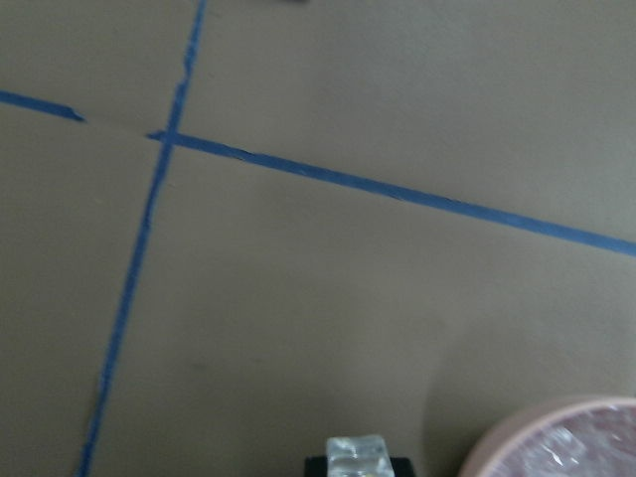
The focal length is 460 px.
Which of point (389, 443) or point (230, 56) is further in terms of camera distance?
point (230, 56)

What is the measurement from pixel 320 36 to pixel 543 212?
0.743ft

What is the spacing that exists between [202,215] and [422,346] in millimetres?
204

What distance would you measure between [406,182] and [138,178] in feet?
0.716

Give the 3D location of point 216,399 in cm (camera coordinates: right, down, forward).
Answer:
(-8.1, 12.9, 36.3)

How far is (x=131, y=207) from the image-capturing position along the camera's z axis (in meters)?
0.377

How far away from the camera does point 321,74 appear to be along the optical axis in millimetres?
374

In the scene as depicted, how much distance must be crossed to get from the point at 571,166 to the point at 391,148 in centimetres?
14.1

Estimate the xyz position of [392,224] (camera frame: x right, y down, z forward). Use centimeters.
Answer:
(5.8, -1.0, 36.3)

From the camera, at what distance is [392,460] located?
149mm

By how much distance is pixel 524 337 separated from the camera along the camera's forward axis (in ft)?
1.154

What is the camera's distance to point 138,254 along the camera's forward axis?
0.374 meters

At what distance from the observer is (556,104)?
361 mm

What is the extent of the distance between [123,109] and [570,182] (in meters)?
0.365

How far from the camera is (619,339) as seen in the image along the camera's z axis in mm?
348

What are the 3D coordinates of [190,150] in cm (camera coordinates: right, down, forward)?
(-10.6, -7.1, 37.7)

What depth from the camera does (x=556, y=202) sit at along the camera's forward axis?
1.170 feet

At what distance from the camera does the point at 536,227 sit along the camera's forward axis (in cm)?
35.6

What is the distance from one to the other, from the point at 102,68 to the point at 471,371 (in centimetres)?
38.7

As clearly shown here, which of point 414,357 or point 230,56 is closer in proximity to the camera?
point 414,357

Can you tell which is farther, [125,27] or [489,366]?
[125,27]
